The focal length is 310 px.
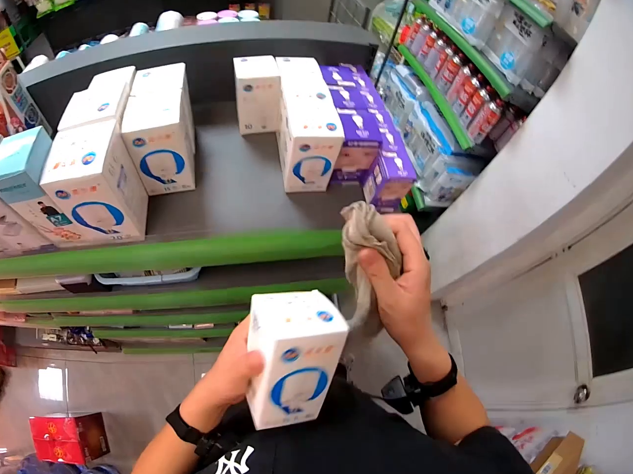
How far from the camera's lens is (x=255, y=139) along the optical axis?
477mm

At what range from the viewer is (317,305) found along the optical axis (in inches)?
10.94

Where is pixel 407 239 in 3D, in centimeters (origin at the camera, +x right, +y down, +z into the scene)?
(9.6, 0.2, 31.1)

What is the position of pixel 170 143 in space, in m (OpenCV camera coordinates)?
(-0.168, -0.114, 0.319)

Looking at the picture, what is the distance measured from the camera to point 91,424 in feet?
3.581

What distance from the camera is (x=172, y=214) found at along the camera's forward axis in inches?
15.74

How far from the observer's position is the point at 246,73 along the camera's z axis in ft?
1.244

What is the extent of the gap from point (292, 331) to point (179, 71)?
36.4 cm

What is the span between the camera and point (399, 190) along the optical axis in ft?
1.311

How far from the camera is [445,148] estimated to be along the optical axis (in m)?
1.260

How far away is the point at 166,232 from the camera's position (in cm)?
38.9

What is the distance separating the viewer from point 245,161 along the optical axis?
47.0 centimetres

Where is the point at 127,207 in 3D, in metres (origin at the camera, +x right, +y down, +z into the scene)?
(-0.219, -0.038, 0.306)
